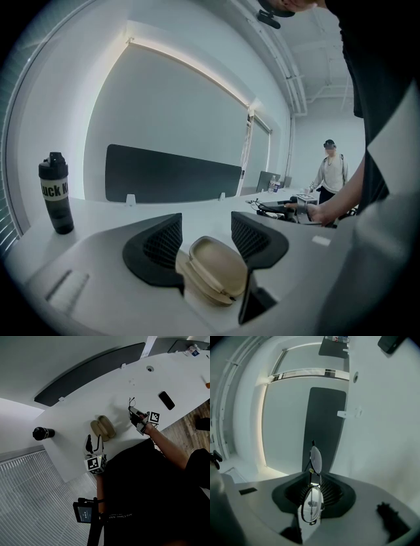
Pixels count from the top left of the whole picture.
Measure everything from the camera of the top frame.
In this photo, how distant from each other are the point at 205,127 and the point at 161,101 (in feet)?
1.192

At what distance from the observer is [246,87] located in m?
0.804

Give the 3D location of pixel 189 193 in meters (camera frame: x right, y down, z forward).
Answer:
(-0.110, 0.144, 0.516)

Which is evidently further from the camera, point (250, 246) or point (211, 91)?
point (211, 91)

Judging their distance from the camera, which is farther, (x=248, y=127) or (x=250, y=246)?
(x=248, y=127)

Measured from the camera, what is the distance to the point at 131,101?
406mm

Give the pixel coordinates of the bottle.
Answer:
(56, 193)

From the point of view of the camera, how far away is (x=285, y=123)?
1.864 meters

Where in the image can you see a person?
[331, 174]

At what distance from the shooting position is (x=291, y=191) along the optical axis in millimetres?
1502

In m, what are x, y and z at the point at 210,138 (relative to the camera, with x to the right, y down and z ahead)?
(0.010, -0.238, 0.784)

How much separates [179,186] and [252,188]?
121.7 centimetres

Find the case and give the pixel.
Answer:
(216,269)

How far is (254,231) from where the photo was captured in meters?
0.062

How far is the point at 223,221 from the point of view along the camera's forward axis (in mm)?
409

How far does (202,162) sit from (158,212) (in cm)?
32.1

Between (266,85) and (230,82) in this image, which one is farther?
(266,85)

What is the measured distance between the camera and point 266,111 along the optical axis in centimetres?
112.9

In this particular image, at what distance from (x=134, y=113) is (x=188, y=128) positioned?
13.85 inches

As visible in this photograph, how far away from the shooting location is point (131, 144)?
0.453 m
